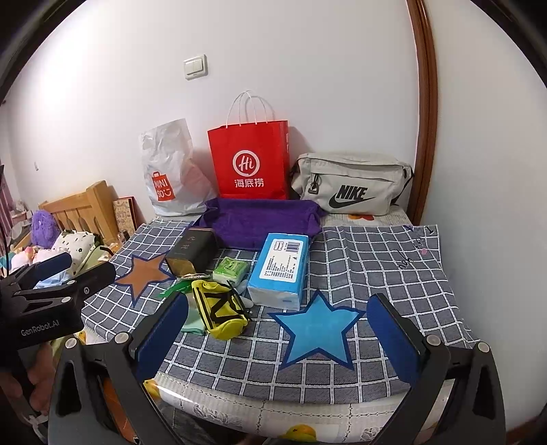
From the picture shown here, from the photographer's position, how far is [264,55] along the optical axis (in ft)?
1.678

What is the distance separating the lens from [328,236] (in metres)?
0.537

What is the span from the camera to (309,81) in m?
0.551

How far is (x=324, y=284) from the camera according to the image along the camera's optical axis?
411 millimetres

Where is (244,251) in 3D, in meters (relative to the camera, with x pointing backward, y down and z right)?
(-0.512, 0.046, -0.081)

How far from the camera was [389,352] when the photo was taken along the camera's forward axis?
0.261ft

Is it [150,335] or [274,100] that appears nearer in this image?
[150,335]

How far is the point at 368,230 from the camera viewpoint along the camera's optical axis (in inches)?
21.74

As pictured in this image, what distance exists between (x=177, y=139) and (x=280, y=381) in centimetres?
64.6

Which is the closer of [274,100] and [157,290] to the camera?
[157,290]

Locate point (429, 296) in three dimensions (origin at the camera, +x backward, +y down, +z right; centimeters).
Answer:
(-33.7, 13.0, 31.1)

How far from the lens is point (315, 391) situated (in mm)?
234

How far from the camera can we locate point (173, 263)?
16.65 inches

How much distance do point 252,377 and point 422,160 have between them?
0.805m

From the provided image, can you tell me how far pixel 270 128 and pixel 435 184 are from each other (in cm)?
58.2

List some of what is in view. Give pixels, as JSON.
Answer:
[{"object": "purple plush toy", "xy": [43, 224]}]

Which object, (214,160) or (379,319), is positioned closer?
(379,319)

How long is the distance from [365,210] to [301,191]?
0.214 meters
